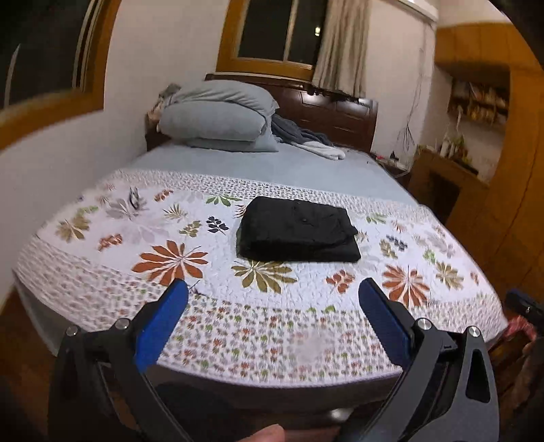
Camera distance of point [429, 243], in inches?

26.1

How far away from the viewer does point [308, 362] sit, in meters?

0.311

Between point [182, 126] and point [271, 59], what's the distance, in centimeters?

142.5

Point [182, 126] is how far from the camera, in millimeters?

1151

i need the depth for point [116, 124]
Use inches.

48.1

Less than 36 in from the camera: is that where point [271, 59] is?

No

